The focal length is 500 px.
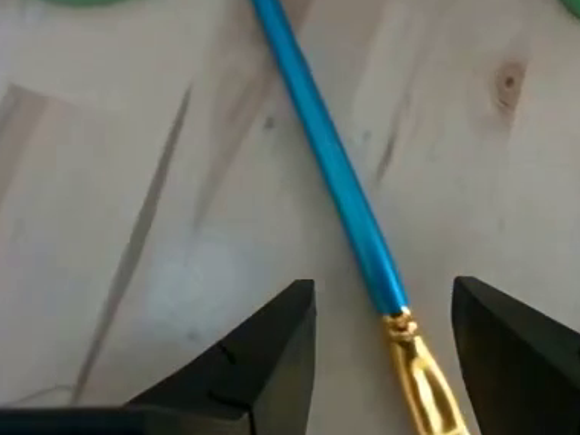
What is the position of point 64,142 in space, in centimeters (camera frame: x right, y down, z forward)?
(-5.7, -1.9, 13.4)

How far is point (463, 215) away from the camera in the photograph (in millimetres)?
130

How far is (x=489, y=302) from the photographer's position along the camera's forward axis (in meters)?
0.091

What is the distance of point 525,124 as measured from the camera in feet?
0.444

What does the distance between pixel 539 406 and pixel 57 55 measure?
13.9 cm

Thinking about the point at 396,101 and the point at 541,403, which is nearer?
the point at 541,403

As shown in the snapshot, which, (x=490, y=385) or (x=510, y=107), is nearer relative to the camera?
(x=490, y=385)

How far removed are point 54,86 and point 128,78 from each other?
1.9 centimetres

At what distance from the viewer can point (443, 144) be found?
13.4 cm

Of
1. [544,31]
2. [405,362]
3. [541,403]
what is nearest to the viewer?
[541,403]

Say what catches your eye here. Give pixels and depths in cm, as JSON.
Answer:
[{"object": "blue brush", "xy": [318, 142], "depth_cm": 13.1}]

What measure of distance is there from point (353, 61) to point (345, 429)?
0.319 ft

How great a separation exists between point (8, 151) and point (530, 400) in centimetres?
13.2

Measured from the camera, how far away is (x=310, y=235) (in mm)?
130

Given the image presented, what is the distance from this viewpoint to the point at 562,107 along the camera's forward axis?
13.6 centimetres

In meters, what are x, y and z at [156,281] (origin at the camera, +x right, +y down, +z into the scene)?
(-0.033, 0.016, 0.128)

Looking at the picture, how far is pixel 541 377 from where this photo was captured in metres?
0.070

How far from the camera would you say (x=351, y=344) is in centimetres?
12.5
